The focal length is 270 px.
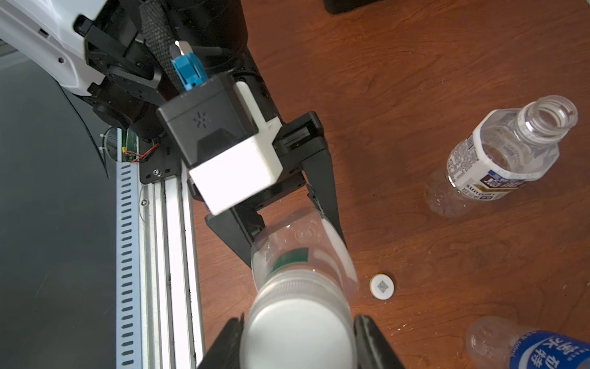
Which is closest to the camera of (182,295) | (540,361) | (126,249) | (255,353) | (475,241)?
(255,353)

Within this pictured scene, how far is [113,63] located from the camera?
0.204 m

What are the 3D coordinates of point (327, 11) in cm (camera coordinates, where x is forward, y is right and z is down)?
(49.7, 6.1, -30.0)

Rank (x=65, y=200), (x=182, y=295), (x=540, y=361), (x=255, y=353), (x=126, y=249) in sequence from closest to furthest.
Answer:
(x=255, y=353) < (x=540, y=361) < (x=182, y=295) < (x=126, y=249) < (x=65, y=200)

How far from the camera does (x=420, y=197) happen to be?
0.386m

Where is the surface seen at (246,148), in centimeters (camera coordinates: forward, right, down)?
(10.4, -1.9, -1.3)

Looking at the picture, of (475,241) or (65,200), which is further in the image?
(65,200)

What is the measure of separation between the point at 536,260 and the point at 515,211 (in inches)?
2.40

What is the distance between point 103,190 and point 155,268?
0.168 meters

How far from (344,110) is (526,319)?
14.02 inches

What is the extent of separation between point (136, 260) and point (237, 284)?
0.170m

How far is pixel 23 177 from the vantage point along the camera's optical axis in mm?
505

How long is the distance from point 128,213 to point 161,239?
0.252ft

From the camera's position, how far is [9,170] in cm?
51.4

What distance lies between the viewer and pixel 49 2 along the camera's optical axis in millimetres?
197

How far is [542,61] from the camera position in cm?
41.1

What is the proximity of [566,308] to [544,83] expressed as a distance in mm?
300

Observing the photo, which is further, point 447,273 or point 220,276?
point 220,276

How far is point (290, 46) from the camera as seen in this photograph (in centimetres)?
49.1

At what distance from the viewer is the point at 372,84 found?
17.54 inches

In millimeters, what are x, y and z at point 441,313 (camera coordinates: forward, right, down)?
(344, 188, 154)

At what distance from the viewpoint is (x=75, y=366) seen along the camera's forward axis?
0.404 meters
